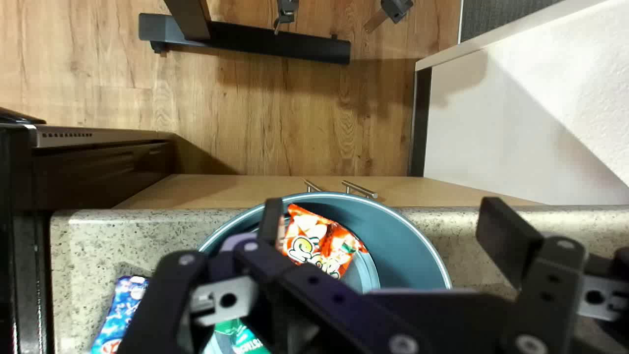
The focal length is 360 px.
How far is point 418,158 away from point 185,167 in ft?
2.744

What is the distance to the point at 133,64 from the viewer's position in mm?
1171

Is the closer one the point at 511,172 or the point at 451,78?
the point at 511,172

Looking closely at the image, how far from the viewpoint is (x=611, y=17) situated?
63.0 centimetres

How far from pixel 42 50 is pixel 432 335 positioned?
1.418 meters

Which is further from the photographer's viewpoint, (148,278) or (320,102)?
(320,102)

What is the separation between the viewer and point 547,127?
2.507ft

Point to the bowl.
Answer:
(408, 250)

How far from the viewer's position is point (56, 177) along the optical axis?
1.353 feet

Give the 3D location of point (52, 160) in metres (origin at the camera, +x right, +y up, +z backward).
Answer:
(-0.298, 0.019, -0.408)

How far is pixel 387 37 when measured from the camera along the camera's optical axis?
1335 mm

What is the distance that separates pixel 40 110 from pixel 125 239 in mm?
1004

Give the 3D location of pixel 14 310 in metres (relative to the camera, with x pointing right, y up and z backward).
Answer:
(-0.302, -0.133, -0.361)

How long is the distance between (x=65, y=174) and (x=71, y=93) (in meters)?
0.895

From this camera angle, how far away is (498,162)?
916mm

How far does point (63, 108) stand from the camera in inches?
45.07

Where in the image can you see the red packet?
[319,241]

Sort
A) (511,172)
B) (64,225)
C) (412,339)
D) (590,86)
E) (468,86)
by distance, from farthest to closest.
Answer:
(468,86), (511,172), (590,86), (64,225), (412,339)

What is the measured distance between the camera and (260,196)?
0.754 meters

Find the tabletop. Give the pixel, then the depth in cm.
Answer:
(89,236), 41.0 cm
